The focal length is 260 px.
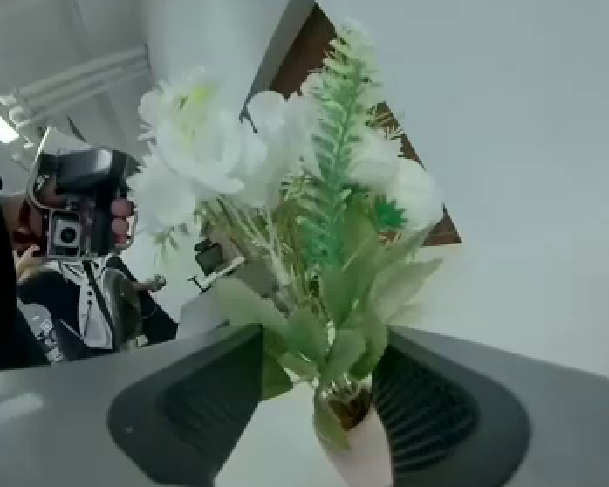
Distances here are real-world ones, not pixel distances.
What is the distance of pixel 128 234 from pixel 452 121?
47.6 cm

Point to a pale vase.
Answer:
(360, 444)

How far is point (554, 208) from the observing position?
0.967 ft

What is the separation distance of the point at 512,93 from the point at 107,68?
2.62 m

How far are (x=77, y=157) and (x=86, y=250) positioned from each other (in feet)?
0.35

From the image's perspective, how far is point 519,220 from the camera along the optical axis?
35.2 cm

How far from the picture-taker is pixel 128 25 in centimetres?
149.3

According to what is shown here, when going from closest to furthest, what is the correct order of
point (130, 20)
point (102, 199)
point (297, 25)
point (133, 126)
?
point (102, 199)
point (297, 25)
point (130, 20)
point (133, 126)

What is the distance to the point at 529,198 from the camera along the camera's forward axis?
0.32 meters

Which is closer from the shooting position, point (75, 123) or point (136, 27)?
point (136, 27)

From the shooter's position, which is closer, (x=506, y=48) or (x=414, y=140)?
(x=506, y=48)

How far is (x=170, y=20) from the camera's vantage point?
3.392ft

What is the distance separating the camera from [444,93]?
33.4cm

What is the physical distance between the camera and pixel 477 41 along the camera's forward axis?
0.25m

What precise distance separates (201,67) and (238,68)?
38.6cm

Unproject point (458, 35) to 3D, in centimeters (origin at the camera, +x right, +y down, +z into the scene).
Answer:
(21.7, -28.4, 26.1)

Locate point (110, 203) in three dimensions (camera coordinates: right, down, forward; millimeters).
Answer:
(-206, -36, 242)

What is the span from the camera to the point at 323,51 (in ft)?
2.06
